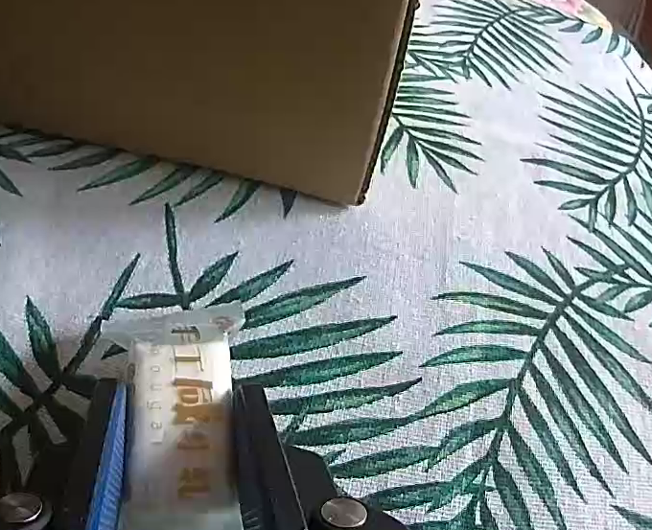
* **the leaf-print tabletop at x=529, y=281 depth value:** 17.6 cm
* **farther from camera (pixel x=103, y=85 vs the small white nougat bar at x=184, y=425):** pixel x=103, y=85
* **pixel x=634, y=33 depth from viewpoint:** 176.8 cm
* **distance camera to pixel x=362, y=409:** 13.7 cm
